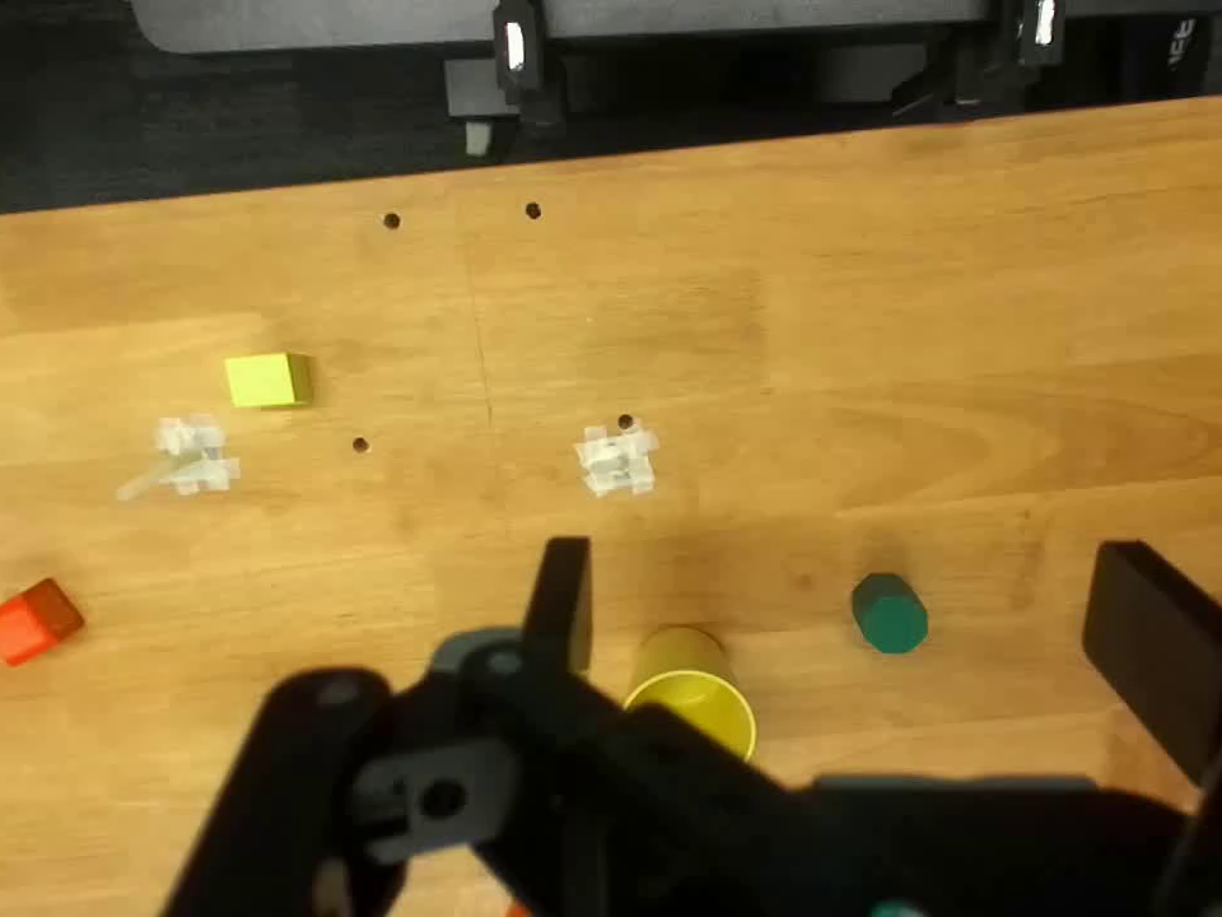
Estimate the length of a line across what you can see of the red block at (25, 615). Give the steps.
True size ~ 3.6 cm
Opposite edges: (14, 596), (45, 649)
Size in pixels = sqrt((45 - 14)**2 + (649 - 596)**2) = 61 px
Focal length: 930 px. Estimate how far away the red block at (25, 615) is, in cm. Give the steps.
Distance = focal length * true size / size in pixels = 930 * 3.6 / 61 = 54.9 cm
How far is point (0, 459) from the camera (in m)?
0.56
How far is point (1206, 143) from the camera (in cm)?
52.1
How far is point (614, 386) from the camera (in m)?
0.55
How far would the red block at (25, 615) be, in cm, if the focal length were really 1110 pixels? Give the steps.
Distance = focal length * true size / size in pixels = 1110 * 3.6 / 61 = 65.5 cm
